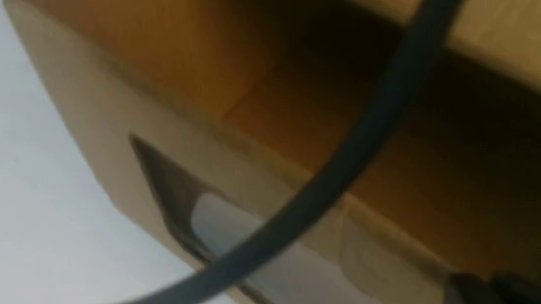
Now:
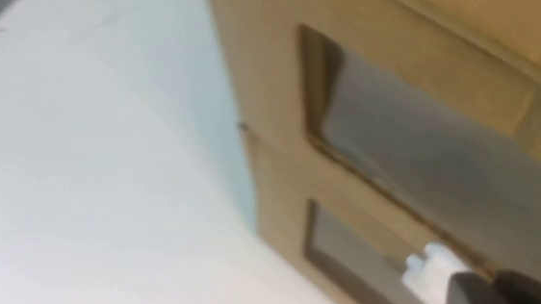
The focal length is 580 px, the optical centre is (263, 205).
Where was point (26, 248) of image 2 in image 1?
out of view
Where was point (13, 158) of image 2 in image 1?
out of view
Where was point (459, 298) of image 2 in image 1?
on the gripper
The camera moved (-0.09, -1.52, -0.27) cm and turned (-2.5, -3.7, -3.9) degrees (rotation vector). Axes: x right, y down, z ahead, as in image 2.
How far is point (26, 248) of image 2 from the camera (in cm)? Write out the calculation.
In image 1: out of view, so can't triangulate
Depth by eye ≈ 47.7 cm
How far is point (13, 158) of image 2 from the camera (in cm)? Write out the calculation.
In image 1: out of view, so can't triangulate
Depth by eye ≈ 52.2 cm
